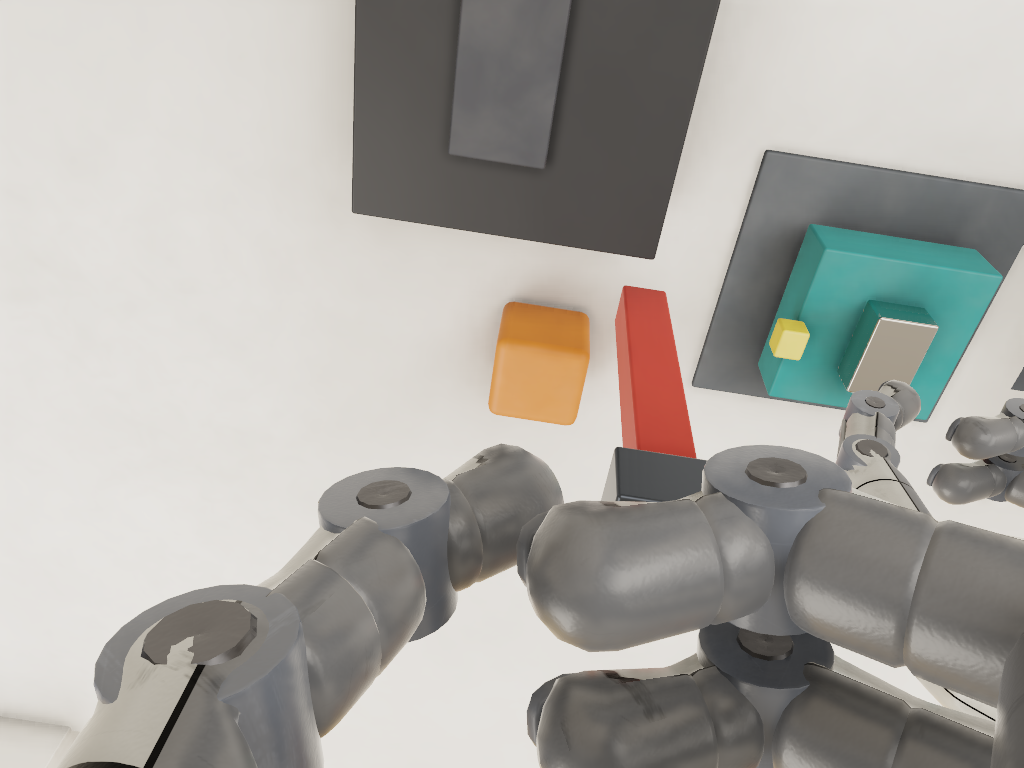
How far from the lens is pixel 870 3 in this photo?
48.8 centimetres

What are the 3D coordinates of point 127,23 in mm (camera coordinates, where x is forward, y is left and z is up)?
(530, 262, 245)

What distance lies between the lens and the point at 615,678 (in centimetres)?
9.3

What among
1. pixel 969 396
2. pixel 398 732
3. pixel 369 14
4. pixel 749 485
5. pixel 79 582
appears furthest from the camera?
pixel 398 732

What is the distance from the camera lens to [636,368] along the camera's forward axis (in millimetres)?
443

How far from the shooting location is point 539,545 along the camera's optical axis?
83 mm

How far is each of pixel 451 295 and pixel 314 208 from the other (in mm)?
124

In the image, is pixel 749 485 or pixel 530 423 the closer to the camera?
pixel 749 485

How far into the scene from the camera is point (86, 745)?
67 millimetres

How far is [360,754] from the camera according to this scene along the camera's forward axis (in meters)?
1.005

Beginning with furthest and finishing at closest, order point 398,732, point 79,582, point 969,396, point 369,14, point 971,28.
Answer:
1. point 398,732
2. point 79,582
3. point 969,396
4. point 971,28
5. point 369,14

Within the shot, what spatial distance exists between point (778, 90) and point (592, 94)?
150mm

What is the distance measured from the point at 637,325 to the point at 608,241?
6.0cm

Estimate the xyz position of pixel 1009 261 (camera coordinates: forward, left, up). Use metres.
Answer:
(0.568, -0.363, 0.089)

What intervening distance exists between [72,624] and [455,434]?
0.551 m

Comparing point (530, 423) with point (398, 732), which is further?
point (398, 732)

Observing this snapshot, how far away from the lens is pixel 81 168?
1.938 feet

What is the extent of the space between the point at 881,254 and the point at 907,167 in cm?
7.6

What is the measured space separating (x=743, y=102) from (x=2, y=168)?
21.69 inches

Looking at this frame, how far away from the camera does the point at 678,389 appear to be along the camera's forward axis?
430mm

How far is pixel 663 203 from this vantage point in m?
0.486

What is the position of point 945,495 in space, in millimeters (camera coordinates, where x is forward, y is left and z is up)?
(298, -166, -43)

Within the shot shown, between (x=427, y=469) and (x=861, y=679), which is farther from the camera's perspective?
(x=427, y=469)
